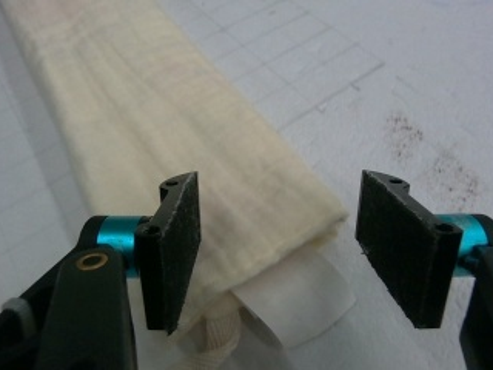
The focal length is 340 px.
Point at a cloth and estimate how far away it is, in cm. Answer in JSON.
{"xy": [181, 105], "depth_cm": 14.0}
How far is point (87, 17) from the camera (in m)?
0.198
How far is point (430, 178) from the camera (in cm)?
13.5
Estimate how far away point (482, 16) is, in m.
0.186
